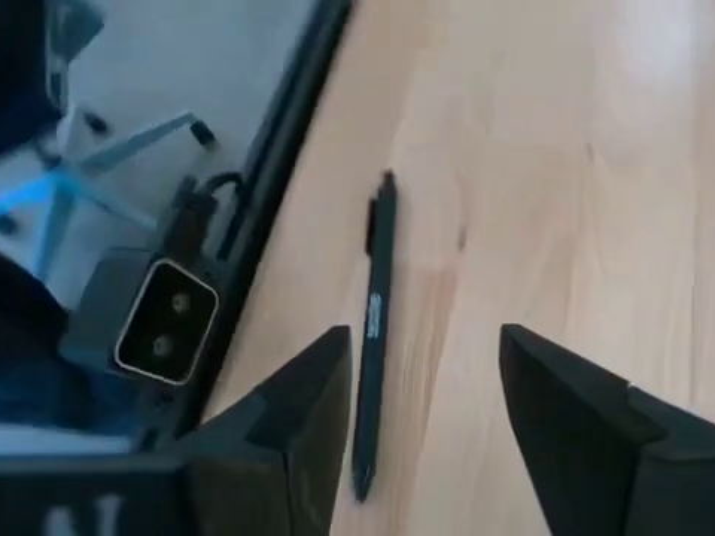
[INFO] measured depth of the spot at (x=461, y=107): 24 centimetres.
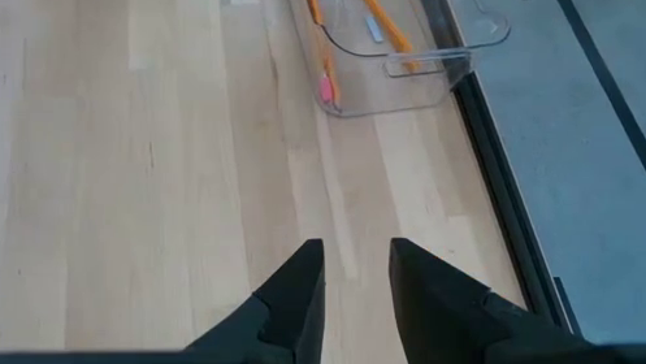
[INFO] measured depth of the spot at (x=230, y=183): 39 centimetres.
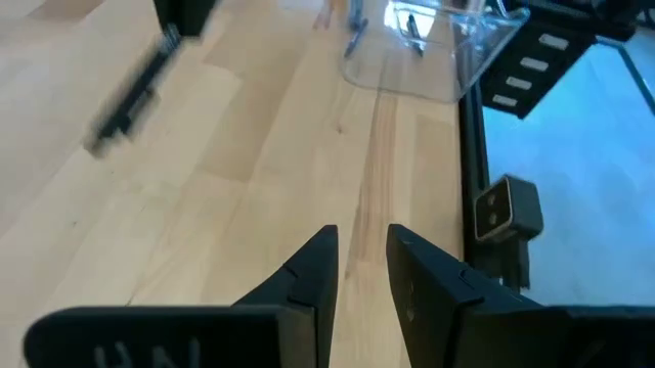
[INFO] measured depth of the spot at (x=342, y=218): 28 centimetres.
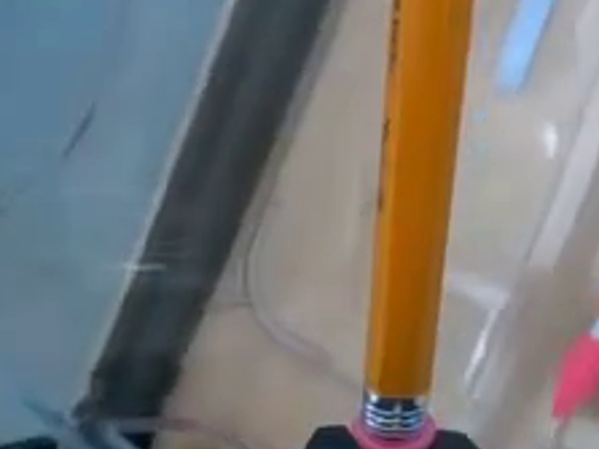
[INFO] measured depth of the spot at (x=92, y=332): 32 centimetres.
